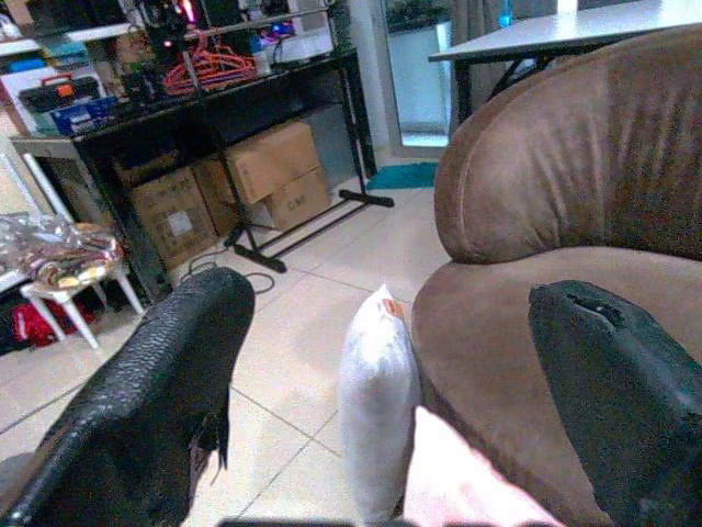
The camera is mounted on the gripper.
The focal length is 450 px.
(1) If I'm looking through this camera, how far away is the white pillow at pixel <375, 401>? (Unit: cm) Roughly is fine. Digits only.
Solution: 73
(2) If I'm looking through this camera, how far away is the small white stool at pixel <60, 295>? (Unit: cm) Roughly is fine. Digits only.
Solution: 146
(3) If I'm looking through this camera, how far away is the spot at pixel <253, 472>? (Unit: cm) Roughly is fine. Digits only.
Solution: 102
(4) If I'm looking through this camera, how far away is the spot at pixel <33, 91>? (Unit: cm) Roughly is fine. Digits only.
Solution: 165
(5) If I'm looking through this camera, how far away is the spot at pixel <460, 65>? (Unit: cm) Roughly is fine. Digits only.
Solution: 114
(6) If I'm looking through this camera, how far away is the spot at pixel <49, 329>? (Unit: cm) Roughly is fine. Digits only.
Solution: 165
